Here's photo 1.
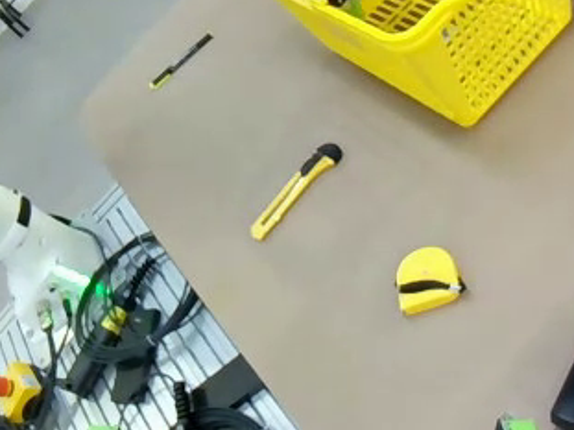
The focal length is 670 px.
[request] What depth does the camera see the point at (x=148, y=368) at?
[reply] roughly 38.4 in
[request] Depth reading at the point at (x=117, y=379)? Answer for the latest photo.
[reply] roughly 38.5 in
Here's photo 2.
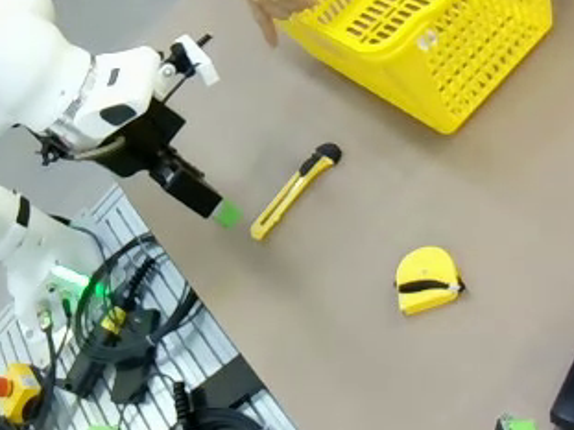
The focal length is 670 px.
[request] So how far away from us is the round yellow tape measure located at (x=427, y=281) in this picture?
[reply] roughly 24.4 in
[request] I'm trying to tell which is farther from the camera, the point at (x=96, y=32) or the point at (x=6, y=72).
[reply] the point at (x=96, y=32)
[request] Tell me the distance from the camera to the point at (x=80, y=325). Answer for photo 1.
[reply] roughly 42.0 in
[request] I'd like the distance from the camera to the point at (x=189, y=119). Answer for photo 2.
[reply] roughly 38.8 in
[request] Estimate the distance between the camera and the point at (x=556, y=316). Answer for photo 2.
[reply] roughly 22.0 in
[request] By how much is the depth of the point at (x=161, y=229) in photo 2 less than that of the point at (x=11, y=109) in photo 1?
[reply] 103.2 in
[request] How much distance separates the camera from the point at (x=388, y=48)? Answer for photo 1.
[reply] roughly 22.9 in
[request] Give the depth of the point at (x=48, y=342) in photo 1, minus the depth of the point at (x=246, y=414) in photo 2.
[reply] 8.6 in
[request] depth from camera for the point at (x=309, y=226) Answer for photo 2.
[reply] roughly 30.0 in
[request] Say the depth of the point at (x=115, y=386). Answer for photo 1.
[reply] roughly 38.4 in
